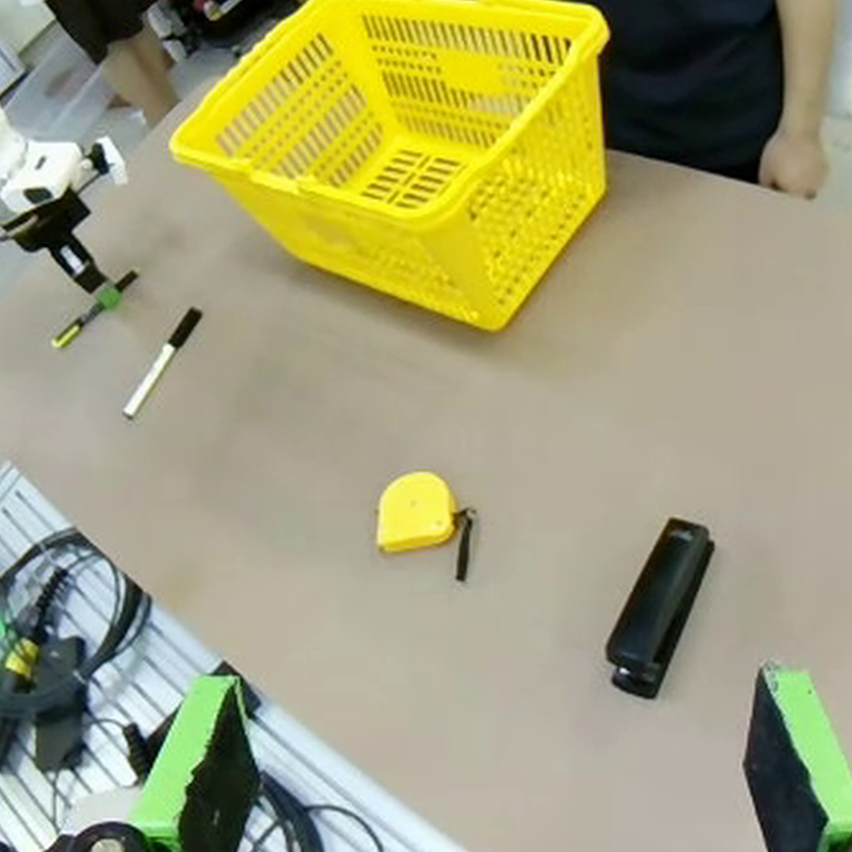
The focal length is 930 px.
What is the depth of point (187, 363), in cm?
91.7
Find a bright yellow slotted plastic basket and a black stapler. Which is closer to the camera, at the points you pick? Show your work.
Bright yellow slotted plastic basket: at (406, 133), depth ≈ 97.3 cm
Black stapler: at (646, 636), depth ≈ 56.8 cm
Compare the depths: 56.8 < 97.3
Closer to the camera: black stapler
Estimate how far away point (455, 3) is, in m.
0.785
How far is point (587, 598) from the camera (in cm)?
64.5
